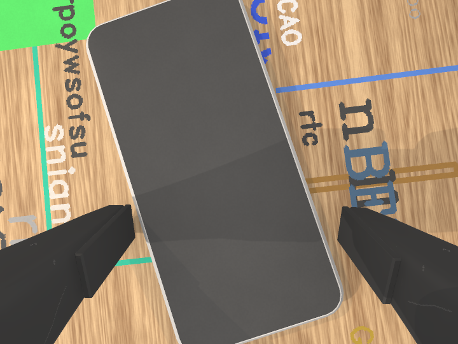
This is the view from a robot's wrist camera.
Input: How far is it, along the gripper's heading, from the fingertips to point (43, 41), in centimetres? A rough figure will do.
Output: 3 cm
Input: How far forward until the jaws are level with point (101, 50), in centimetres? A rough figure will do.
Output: 2 cm
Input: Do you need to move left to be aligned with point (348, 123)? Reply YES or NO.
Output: NO
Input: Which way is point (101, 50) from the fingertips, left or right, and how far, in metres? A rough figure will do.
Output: left: 0.06 m
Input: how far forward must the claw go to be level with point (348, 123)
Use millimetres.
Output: 18 mm
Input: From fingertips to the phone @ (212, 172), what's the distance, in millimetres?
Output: 23 mm
